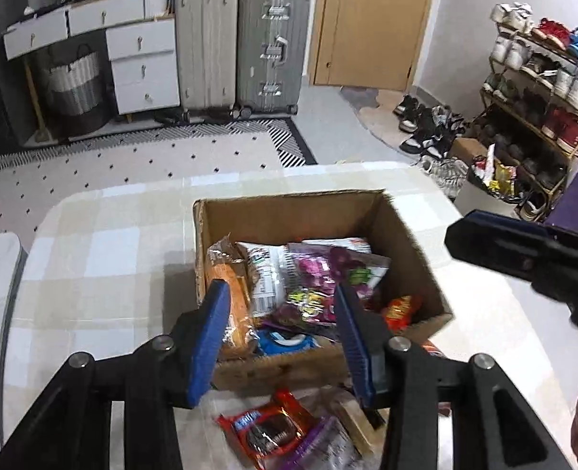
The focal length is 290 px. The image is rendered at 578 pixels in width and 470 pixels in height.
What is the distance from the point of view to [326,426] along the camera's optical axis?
0.224 metres

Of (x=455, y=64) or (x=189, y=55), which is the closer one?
(x=189, y=55)

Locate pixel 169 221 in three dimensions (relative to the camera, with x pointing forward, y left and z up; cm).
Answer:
(39.5, 17.2, 1.8)

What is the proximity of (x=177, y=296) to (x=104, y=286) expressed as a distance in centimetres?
10.7

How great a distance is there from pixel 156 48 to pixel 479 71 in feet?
6.526

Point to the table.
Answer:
[100, 270]

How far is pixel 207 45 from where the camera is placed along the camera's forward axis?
4.037 feet

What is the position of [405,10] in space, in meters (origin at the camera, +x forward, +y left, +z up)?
(1.581, -0.889, 1.663)

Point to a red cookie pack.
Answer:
(267,428)

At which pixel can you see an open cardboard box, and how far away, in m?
(291, 201), 0.294 m

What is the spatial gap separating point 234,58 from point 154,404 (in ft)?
5.333

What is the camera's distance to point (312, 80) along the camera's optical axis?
6.450ft

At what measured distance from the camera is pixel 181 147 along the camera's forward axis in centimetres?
140.1

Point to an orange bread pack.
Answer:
(234, 294)

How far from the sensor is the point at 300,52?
4.526 ft

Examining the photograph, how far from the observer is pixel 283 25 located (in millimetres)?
1230

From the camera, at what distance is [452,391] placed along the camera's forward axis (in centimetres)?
6.8

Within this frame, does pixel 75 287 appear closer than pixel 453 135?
Yes

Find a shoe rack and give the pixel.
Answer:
(543, 103)

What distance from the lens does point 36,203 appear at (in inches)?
40.21

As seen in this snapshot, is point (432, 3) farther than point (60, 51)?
Yes

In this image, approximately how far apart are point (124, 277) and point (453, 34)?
7.814ft

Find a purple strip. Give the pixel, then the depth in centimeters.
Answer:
(319, 461), 20.1 centimeters
